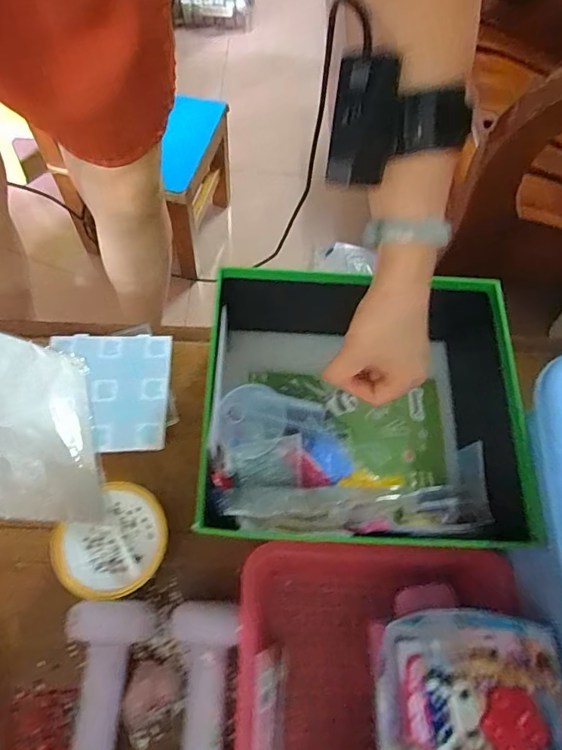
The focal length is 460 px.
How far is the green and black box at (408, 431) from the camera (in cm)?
46.4
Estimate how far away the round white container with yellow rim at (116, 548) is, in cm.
44.9
